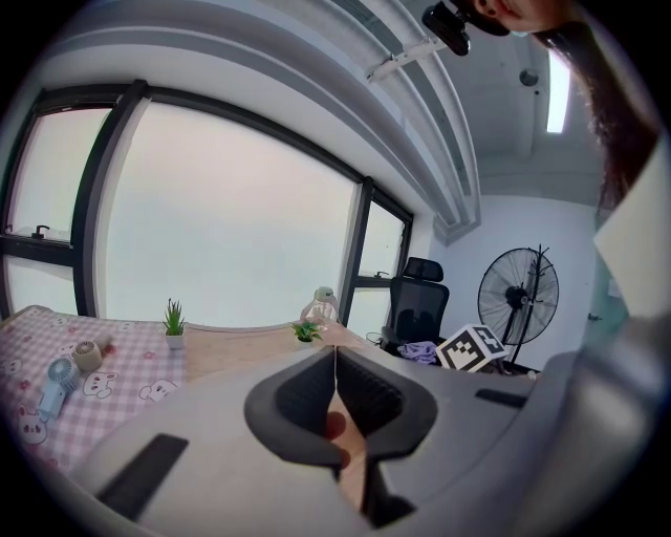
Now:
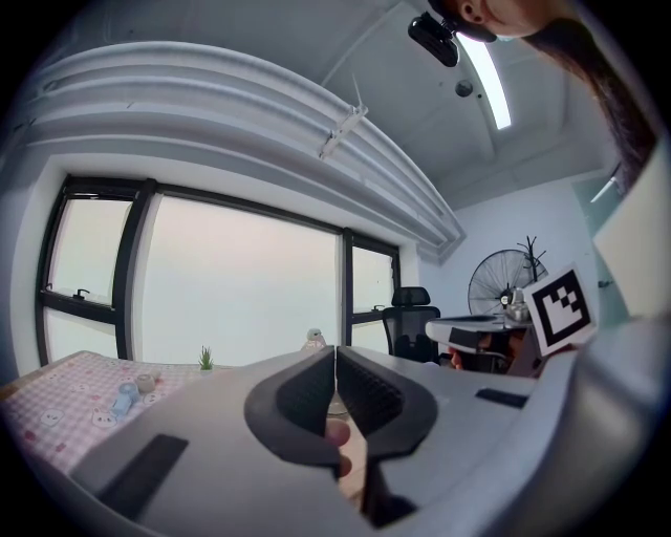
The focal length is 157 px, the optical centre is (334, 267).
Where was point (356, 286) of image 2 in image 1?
[366, 247]
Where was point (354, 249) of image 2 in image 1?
[372, 204]
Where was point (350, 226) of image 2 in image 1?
[374, 176]
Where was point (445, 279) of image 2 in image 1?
[447, 261]
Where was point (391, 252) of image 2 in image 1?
[405, 218]
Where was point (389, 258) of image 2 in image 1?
[402, 224]
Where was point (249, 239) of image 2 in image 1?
[251, 164]
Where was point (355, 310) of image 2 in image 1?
[360, 273]
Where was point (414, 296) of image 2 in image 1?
[426, 270]
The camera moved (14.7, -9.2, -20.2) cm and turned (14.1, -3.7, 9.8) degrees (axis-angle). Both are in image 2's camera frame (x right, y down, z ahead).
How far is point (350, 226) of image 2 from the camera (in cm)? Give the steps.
Same point in image 1: (374, 176)
Lens distortion: too large to triangulate
Depth by eye ≈ 151.9 cm
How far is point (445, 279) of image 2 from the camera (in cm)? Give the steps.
Same point in image 1: (447, 261)
Lens distortion: too large to triangulate
Depth by eye ≈ 238.6 cm
